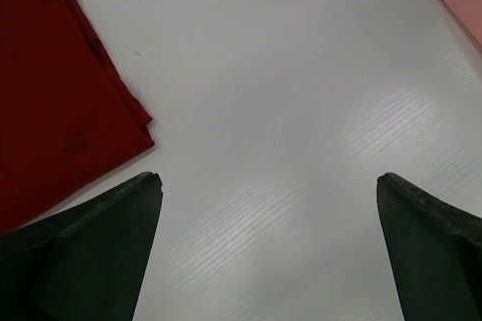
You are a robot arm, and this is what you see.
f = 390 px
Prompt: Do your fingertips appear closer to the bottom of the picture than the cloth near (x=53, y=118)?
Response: Yes.

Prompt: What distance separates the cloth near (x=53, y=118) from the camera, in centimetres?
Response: Its depth is about 32.8 centimeters.

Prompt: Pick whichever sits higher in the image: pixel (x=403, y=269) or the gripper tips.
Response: The gripper tips are higher in the image.

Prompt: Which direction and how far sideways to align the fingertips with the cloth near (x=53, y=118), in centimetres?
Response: I'd say 19.0 centimeters left.

